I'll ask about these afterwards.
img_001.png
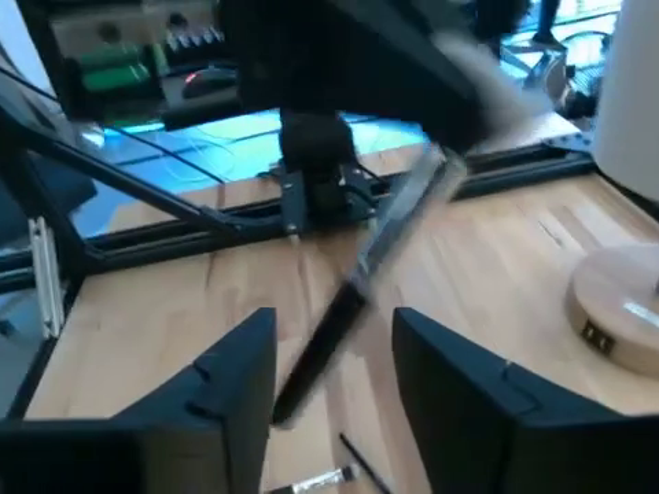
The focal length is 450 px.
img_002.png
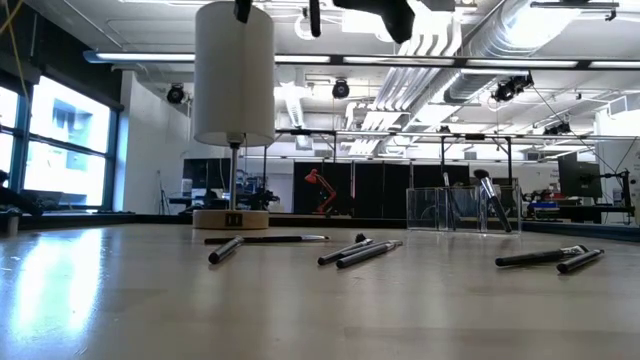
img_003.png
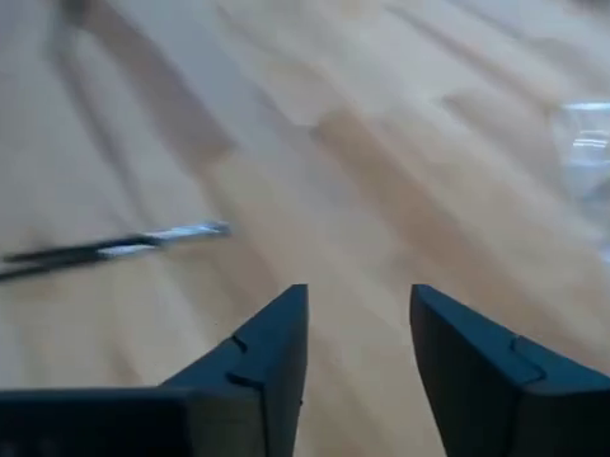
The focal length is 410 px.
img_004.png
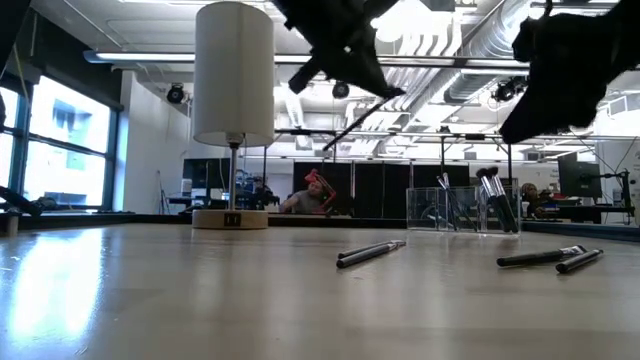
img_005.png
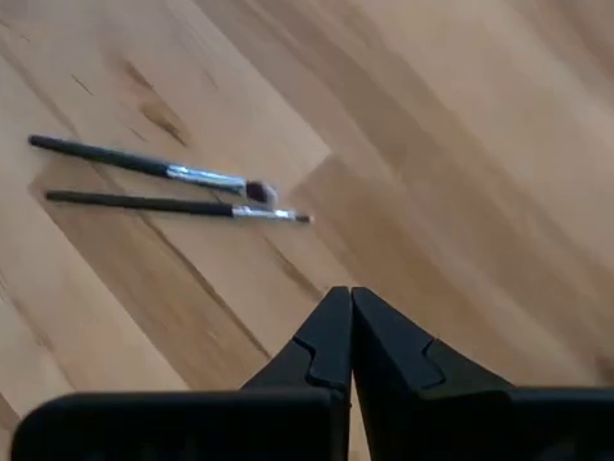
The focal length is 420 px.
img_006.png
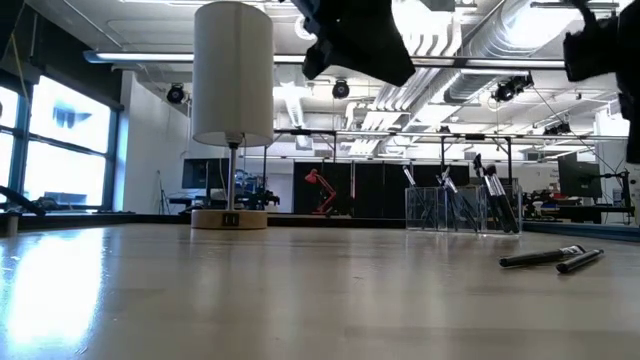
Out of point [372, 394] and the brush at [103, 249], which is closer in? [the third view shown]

Checking point [372, 394] against the brush at [103, 249], the one with less depth is point [372, 394].

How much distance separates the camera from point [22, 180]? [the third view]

In camera coordinates, point [22, 180] has a depth of 12.8 inches.

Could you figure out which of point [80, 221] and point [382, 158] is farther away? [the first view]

Of point [80, 221] and point [382, 158], the more remote from the camera is point [382, 158].

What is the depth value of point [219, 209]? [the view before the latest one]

Relative to the camera, point [219, 209] sits at a depth of 8.0 inches.

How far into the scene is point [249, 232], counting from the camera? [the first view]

Measured from the camera, point [249, 232] is 24.0 inches away.

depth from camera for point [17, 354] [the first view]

The scene depth at point [17, 354] is 20.2 inches.

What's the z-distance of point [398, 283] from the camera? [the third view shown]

Relative to the camera, point [398, 283] sits at a depth of 9.5 inches.

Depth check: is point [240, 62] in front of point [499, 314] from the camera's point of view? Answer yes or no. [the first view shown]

yes

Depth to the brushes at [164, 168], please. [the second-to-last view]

The camera is separated from the brushes at [164, 168] by 8.2 inches.

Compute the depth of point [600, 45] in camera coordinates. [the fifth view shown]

The distance between the camera and point [600, 45] comes out to 6.9 inches.

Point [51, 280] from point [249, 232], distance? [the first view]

The distance of point [51, 280] from point [249, 232] is about 10.4 inches.

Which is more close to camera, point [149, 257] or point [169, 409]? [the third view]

Of point [149, 257] and point [169, 409], the lower depth value goes to point [169, 409].

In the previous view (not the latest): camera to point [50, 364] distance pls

Measured from the camera, point [50, 364] is 8.8 inches away.

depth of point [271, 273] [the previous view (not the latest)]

As far as I can tell, point [271, 273] is 8.0 inches from the camera.

